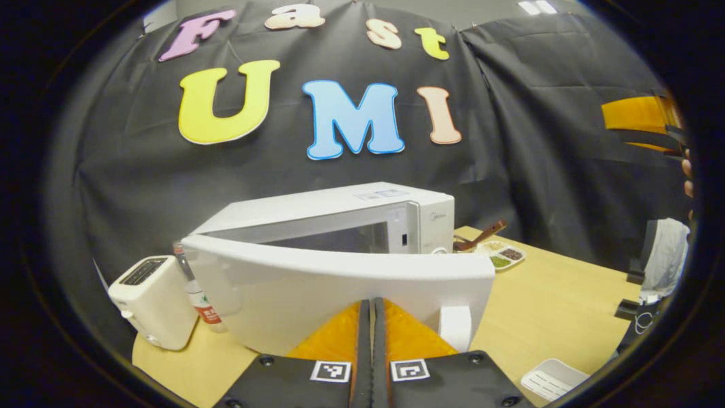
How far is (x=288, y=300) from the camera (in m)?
0.167

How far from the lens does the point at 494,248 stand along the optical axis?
0.613m

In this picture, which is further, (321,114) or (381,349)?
(321,114)

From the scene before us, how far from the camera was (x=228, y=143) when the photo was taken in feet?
1.748

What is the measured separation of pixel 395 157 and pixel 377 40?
0.642 meters

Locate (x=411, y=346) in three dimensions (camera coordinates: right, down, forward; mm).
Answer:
(23, 80, 85)

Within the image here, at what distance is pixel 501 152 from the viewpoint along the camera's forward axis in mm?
966

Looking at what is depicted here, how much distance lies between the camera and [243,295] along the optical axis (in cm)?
18.1

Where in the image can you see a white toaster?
(151,301)

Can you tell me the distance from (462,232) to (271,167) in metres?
0.746

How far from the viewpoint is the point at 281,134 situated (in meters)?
0.604

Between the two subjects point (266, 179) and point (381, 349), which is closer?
point (381, 349)

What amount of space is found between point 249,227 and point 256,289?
4.74 inches

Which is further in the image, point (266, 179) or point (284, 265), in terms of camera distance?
point (266, 179)

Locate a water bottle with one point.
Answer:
(196, 294)

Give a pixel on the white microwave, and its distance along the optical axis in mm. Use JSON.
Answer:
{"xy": [343, 208], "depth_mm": 327}

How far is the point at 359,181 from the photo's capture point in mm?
726

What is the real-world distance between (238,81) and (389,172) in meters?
0.647

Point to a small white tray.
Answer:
[551, 379]

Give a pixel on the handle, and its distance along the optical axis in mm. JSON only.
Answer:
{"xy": [456, 324], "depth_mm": 117}

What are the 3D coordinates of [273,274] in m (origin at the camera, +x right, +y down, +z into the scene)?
(-0.074, 0.066, 0.161)

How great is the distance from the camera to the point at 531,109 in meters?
0.754
